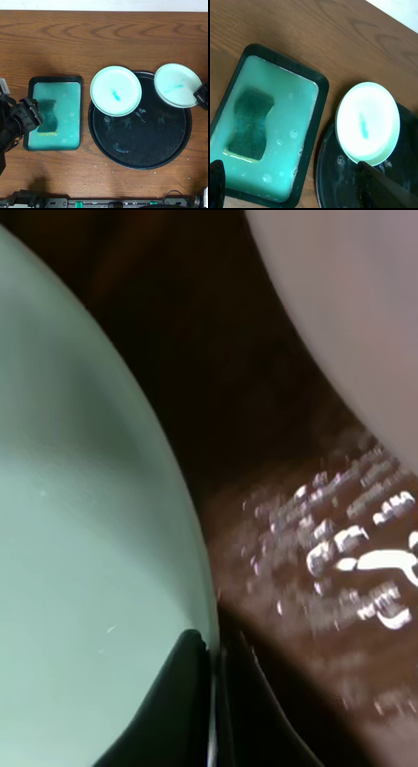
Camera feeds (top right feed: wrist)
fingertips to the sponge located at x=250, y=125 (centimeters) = 26.9
